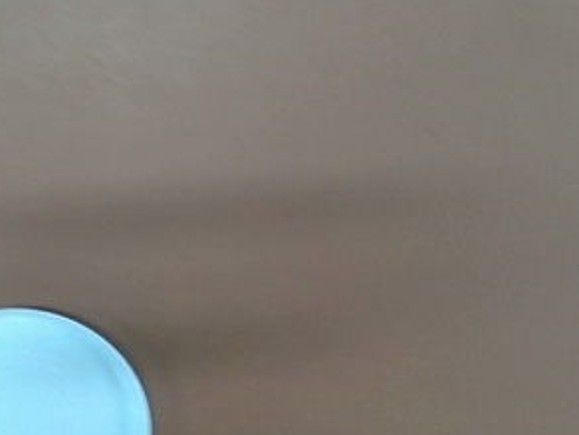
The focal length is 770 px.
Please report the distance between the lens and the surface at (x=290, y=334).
56.7 centimeters.

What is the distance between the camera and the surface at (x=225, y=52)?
That's 52.6 centimeters.

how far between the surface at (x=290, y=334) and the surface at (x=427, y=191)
approx 14.1 centimeters

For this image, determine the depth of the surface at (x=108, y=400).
It's 54.1 centimeters away.

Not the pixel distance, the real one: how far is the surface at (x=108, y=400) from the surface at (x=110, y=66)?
~23.6 centimeters

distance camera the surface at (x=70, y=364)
That's 53.2 centimeters.

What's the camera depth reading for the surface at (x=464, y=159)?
Somewhere near 57.4 centimeters.

